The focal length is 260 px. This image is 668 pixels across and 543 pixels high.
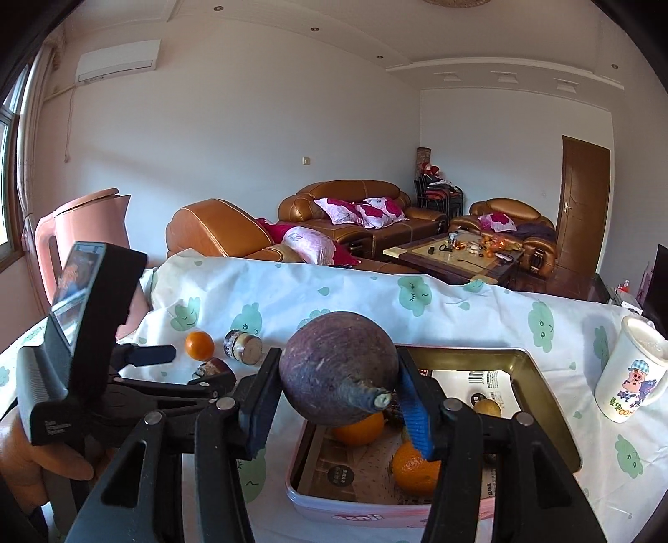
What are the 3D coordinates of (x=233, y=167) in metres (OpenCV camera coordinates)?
(-0.988, -1.147, 2.110)

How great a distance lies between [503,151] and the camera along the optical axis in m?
3.030

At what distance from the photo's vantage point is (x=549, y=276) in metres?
2.357

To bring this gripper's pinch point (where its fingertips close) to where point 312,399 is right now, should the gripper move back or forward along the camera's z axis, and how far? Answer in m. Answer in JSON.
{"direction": "back", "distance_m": 0.039}

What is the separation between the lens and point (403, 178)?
3953 millimetres

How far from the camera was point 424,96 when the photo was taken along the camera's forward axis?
355.5 centimetres

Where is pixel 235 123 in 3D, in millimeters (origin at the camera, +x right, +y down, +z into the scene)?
(-971, -1570, 1944)

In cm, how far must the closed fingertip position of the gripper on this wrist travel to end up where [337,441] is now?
9.8

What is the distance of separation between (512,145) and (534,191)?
0.795m

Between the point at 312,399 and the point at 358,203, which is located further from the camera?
the point at 358,203

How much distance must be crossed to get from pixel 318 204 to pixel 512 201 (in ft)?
9.521

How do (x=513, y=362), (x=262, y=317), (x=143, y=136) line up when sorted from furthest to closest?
1. (x=143, y=136)
2. (x=262, y=317)
3. (x=513, y=362)

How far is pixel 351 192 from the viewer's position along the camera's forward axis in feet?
9.494

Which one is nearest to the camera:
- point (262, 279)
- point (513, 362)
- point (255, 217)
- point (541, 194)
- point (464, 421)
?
point (464, 421)

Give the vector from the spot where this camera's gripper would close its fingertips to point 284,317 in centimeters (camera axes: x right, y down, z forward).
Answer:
(-6.5, 0.0, 17.9)

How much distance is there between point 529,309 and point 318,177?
2.941 meters

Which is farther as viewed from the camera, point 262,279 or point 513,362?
point 262,279

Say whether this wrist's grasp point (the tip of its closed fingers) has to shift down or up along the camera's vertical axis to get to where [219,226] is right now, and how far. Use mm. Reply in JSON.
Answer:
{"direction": "up", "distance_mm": 332}

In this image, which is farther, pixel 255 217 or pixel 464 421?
pixel 255 217

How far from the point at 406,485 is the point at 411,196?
451.1 cm

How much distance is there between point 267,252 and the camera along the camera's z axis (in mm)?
1120

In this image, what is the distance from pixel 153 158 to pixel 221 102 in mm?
826

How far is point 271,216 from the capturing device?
8.507ft

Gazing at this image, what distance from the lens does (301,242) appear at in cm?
134.6

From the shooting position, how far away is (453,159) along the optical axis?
3.685 m

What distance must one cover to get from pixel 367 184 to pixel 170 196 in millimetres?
2337

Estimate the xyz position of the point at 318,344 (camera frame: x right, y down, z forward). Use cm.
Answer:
(-0.7, 2.2, 9.6)
